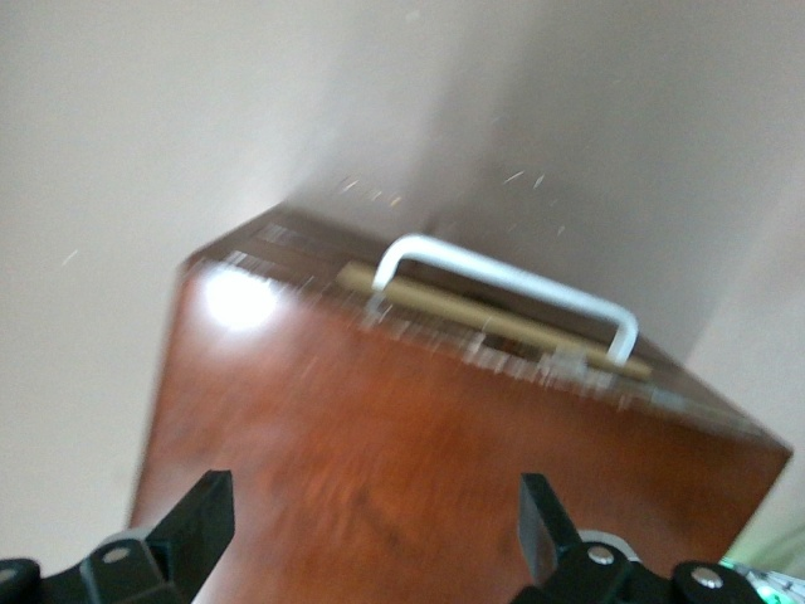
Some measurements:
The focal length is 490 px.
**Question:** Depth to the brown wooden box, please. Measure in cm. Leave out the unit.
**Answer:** 25.6

